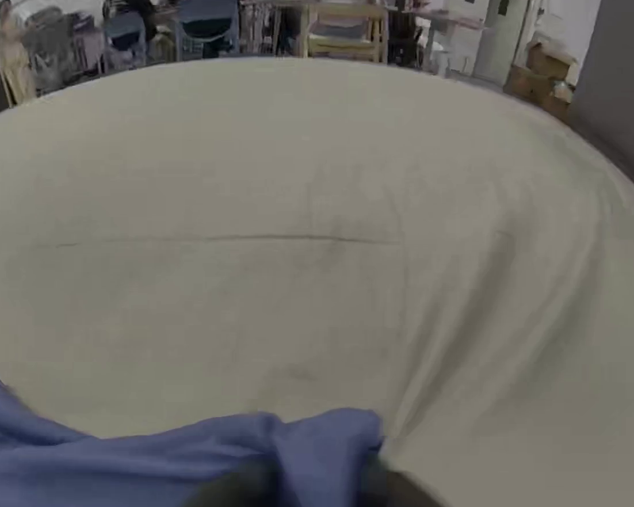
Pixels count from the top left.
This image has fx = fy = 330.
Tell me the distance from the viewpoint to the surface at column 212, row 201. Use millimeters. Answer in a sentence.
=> From the viewpoint of this photo, the surface at column 212, row 201 is 238 millimeters away.
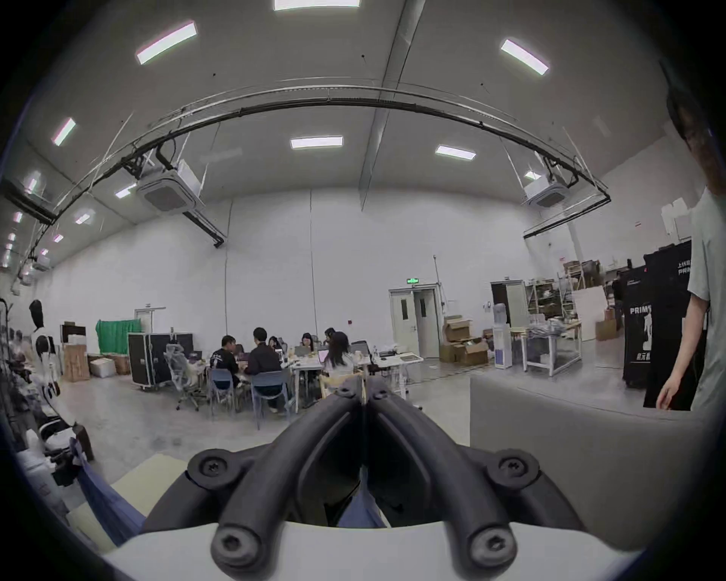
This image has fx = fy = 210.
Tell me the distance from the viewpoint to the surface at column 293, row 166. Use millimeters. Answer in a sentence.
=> From the viewpoint of this photo, the surface at column 293, row 166 is 5065 millimeters away.
